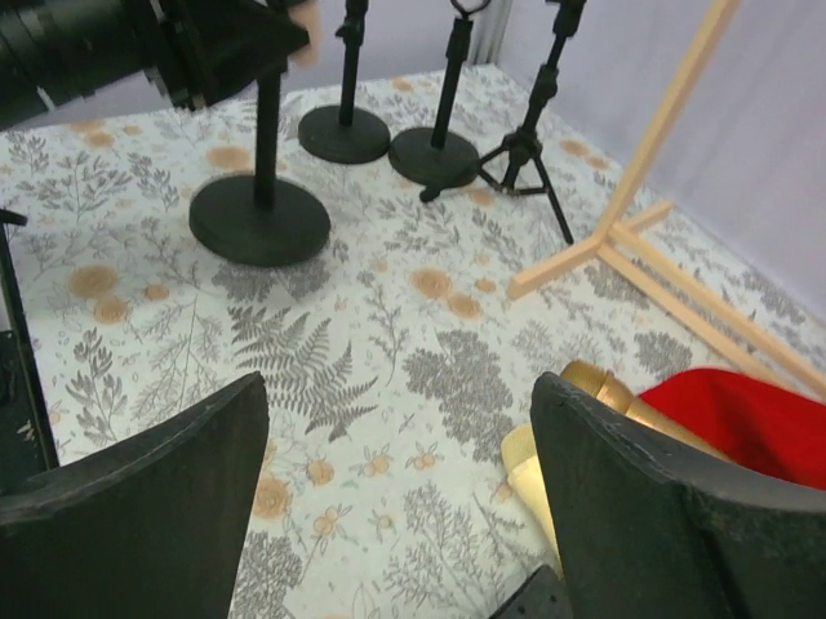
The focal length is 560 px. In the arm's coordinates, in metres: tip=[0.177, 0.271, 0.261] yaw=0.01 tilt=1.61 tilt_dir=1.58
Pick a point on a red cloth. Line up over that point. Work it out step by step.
Red cloth: pixel (785, 435)
Where the gripper would land: below the image
Offset right in the image ≈ 0.308 m
Offset up in the image ≈ 0.120 m
Image right, in the arm's axes = (cos(yaw), sin(yaw)) = (cos(0.01), sin(0.01)) = (1.000, 0.010)
Image up, in the arm's axes = (-sin(yaw), cos(yaw)) = (-0.010, 1.000)
Move = offset right · image right + offset up · image up = 0.308 · (1.000, 0.010) + 0.120 · (-0.010, 1.000) = (0.307, 0.123) m
Target = tip + move = (0.177, 0.271) + (0.307, 0.123) = (0.484, 0.394) m
Length of the move = √(0.307² + 0.123²) = 0.331 m
Lined up before the move (within 0.02 m)? 0.331 ≥ 0.02, so no
